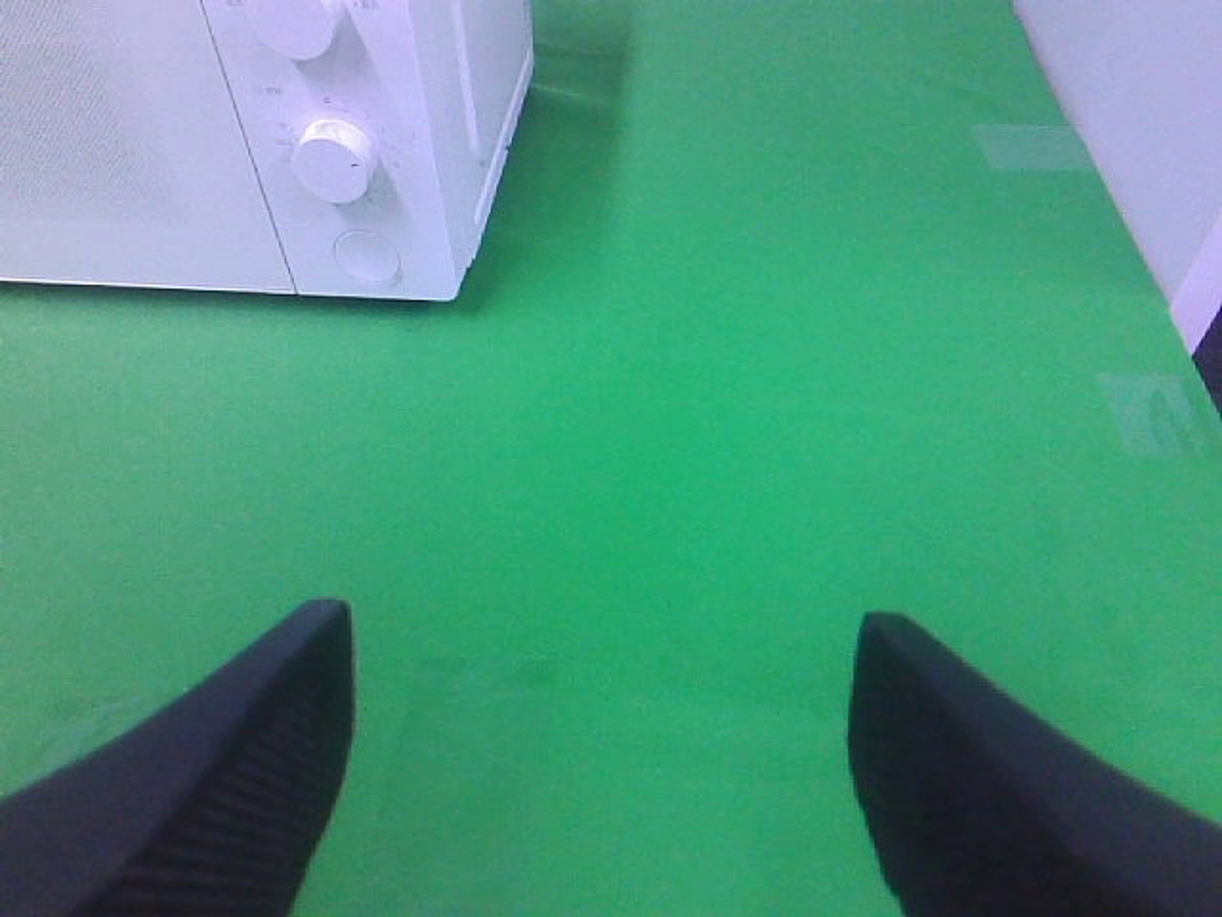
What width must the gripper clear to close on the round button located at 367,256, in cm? 3.4 centimetres
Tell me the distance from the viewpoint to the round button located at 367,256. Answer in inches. 20.0 inches
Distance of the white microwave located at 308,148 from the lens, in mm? 445 millimetres
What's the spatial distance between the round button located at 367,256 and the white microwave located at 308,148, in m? 0.075 metres
